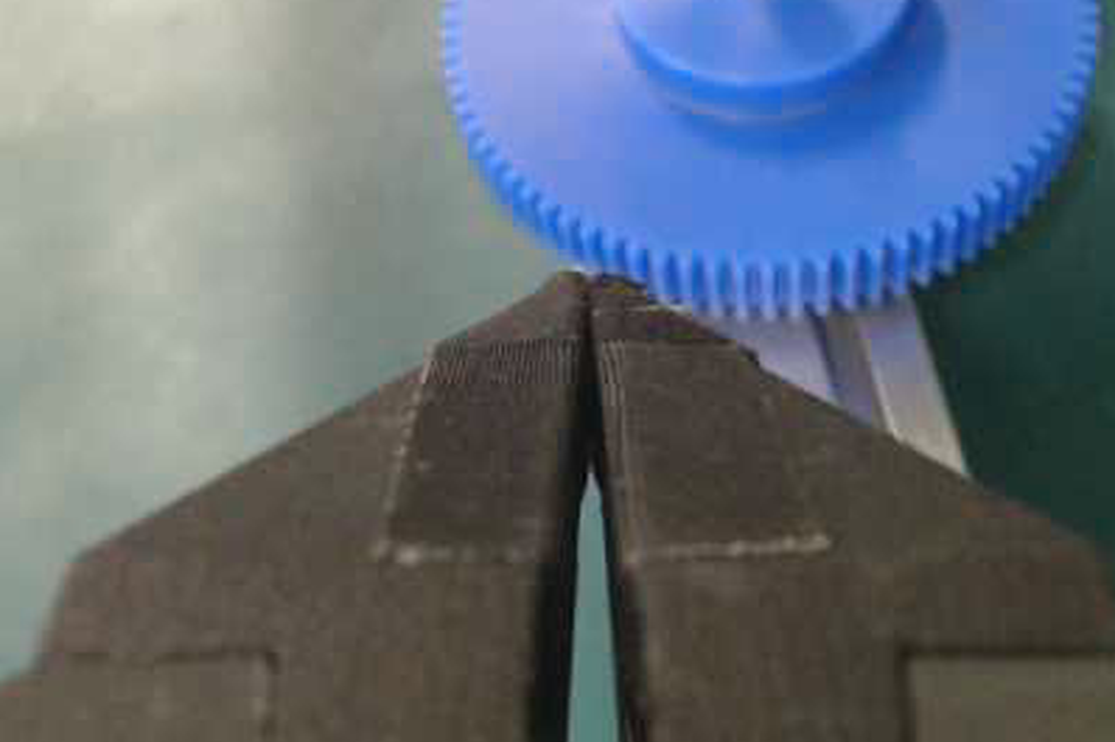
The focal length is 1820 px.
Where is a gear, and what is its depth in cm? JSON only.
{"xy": [805, 144], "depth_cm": 30.7}
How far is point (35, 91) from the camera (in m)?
0.41
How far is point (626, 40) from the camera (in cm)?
32.1
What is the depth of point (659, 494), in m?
0.11
